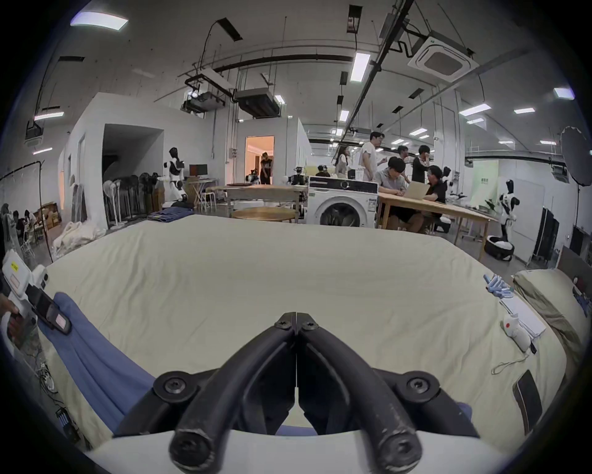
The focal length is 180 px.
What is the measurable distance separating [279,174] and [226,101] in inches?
135.52

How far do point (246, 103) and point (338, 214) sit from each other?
5.164 m

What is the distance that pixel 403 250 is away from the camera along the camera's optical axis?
66.9 cm

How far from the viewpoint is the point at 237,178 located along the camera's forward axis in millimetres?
6280

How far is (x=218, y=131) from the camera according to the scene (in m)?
5.116

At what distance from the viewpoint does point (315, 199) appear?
55.65 inches

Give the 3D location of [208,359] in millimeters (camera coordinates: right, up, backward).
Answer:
(-133, -186, -203)

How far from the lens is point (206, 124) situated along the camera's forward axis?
495.1cm

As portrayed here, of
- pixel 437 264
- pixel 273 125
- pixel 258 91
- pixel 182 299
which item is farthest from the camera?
pixel 273 125

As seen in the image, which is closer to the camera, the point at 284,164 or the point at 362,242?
the point at 362,242

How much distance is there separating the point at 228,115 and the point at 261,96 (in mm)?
1667

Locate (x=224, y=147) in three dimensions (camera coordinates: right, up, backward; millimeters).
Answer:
(-2484, 3114, -5309)

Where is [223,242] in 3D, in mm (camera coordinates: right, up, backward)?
(-288, -21, -655)

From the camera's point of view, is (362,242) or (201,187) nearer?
(362,242)

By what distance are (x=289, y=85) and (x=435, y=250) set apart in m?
8.046

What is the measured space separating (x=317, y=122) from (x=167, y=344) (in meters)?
8.787

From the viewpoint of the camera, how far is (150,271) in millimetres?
392

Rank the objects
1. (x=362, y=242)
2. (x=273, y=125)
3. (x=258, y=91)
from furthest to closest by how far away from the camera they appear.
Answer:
(x=273, y=125), (x=258, y=91), (x=362, y=242)

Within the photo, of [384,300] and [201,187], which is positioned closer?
[384,300]

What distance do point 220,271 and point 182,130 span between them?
589.7 cm

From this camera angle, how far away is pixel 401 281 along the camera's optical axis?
439 mm

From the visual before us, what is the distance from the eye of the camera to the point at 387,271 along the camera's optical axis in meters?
0.498

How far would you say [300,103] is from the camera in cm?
639.2
